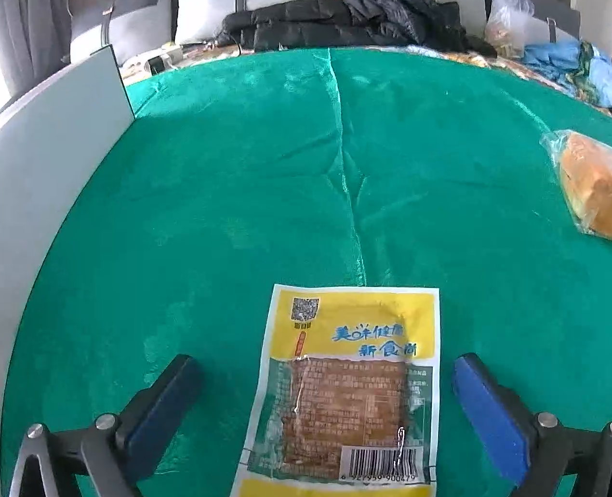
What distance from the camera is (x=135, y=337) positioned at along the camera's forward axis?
0.123m

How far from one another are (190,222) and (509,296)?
182 millimetres

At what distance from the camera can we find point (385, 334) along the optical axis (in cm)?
11.7

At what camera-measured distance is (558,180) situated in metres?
0.183

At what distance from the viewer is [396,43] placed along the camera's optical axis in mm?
672

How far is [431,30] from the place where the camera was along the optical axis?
62.8 cm

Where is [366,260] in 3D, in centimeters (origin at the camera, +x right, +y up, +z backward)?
(2.9, -0.6, -14.3)

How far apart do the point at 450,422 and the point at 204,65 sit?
51.6cm

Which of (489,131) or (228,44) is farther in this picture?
(228,44)

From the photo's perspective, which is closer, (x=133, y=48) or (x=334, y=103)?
(x=334, y=103)

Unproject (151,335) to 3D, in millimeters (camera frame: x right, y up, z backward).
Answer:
(-75, -40, -124)

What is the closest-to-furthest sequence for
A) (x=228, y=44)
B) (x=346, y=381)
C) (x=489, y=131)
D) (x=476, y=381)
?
(x=476, y=381), (x=346, y=381), (x=489, y=131), (x=228, y=44)

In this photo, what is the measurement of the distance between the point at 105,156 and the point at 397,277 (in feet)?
0.918

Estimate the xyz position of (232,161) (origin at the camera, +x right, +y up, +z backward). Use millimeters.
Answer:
(-53, 63, -202)

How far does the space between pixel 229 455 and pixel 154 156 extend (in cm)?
22.6

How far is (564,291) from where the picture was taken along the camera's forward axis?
12.2 centimetres

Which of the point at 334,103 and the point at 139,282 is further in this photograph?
the point at 334,103

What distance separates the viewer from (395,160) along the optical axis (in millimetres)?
193

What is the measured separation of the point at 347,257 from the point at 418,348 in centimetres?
5.6

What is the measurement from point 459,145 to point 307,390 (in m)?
0.212

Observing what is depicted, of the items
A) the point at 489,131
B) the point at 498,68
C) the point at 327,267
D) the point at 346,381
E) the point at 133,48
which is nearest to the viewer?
the point at 346,381

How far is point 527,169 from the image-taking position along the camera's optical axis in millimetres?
192

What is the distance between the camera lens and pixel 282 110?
0.250 metres
